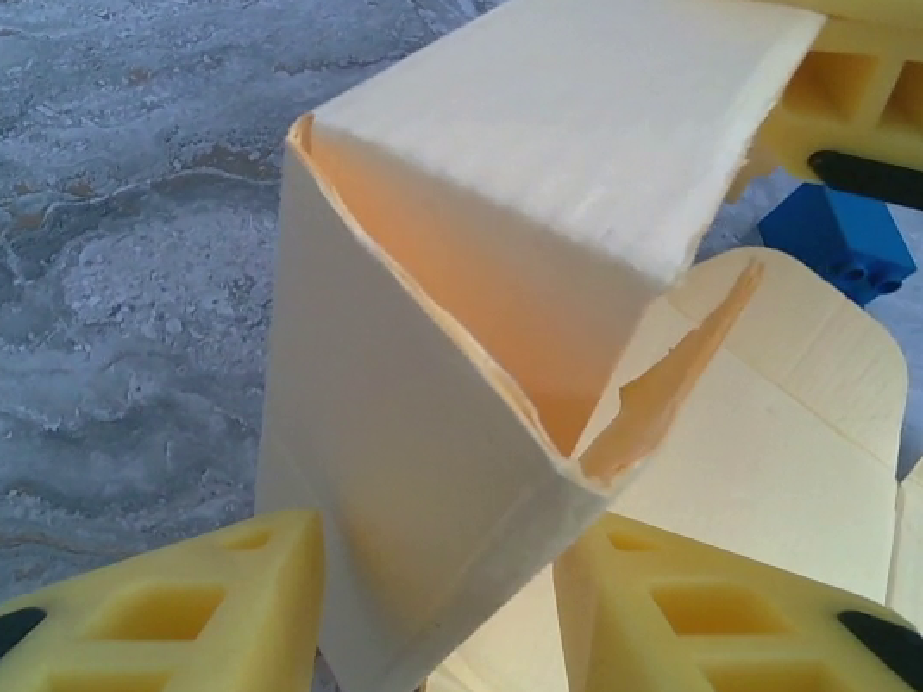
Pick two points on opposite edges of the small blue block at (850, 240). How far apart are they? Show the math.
Physical size ≈ 5.0 cm
Opposite edges: (785, 199), (907, 277)
Size in pixels = √((907 − 785)² + (277 − 199)²) = 145 px
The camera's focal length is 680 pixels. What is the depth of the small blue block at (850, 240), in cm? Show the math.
Distance = focal length × physical size / size in pixels = 680 × 5.0 / 145 = 23.4 cm
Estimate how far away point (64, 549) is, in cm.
12.8
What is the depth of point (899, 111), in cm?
9.7
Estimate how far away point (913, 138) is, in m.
0.095
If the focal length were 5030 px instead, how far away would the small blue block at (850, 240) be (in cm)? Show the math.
Distance = focal length × physical size / size in pixels = 5030 × 5.0 / 145 = 173.4 cm
